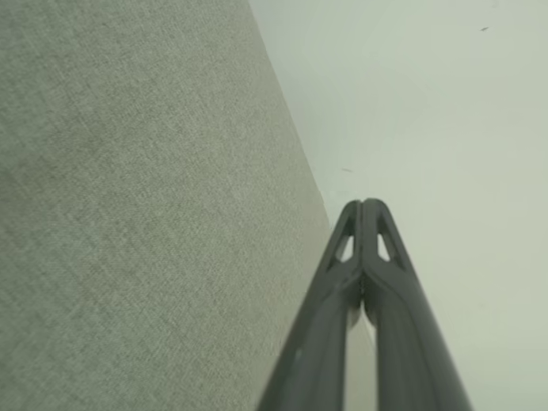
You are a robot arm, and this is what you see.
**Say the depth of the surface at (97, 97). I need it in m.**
0.193 m

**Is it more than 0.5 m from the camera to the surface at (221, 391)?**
nope

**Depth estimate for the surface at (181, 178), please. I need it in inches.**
9.4 in

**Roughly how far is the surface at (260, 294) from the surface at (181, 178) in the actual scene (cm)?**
11.0 cm

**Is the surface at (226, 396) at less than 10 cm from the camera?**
nope

